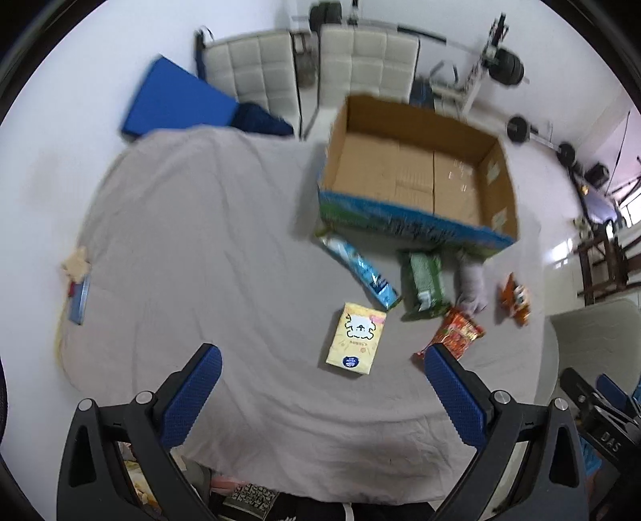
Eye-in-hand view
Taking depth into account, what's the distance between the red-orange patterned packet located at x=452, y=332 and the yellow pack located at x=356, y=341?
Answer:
0.162 m.
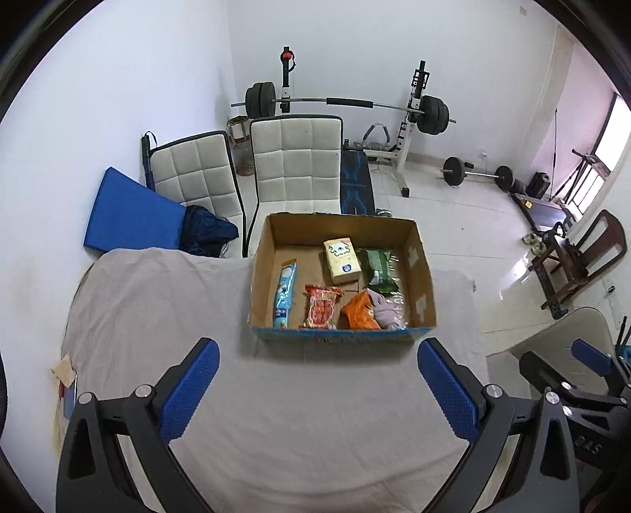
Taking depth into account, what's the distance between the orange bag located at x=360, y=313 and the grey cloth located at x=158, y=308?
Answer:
0.448 m.
